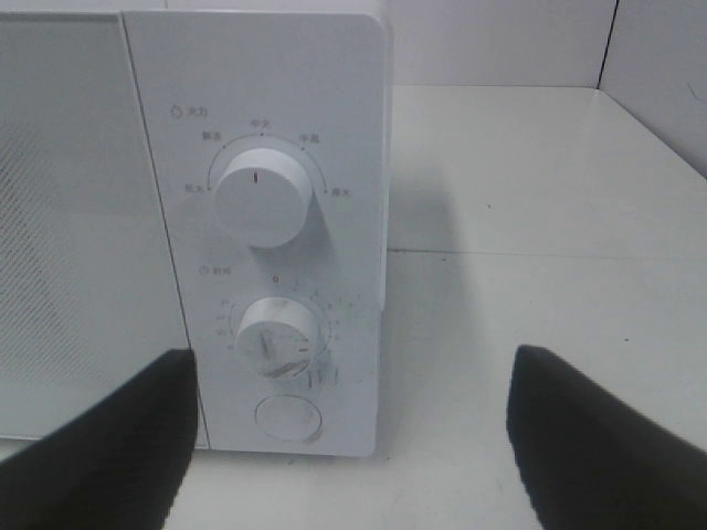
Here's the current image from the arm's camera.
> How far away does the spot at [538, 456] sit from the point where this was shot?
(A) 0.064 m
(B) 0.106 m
B
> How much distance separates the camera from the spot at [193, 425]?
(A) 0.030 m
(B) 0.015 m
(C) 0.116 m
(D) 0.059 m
C
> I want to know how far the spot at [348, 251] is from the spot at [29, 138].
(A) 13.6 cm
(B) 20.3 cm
A
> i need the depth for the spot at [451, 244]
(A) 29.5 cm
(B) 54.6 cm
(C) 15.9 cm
B
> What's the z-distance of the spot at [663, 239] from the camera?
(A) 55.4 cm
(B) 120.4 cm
A
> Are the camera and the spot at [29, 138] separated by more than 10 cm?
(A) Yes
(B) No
A
